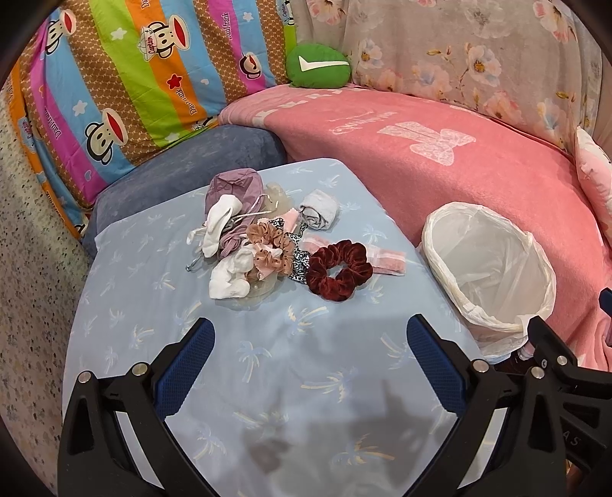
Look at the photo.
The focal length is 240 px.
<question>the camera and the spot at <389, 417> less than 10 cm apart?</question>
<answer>no</answer>
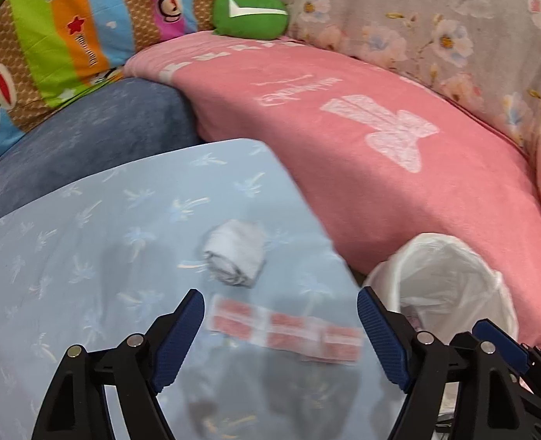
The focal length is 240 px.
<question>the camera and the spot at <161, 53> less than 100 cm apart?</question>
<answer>yes</answer>
